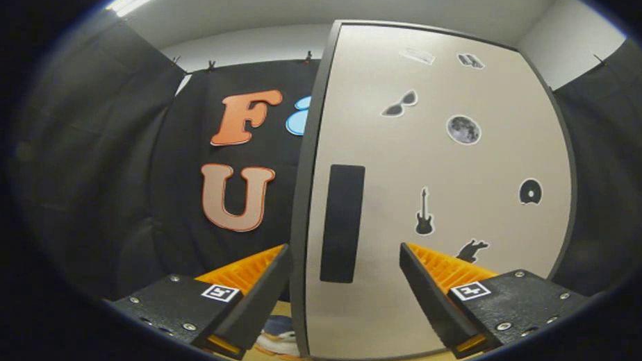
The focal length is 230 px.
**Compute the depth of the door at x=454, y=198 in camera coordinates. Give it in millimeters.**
219 millimeters

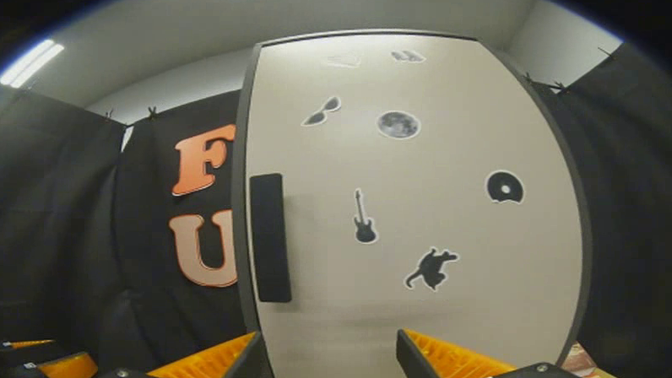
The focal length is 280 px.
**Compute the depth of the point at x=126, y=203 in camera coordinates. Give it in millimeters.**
661 millimeters

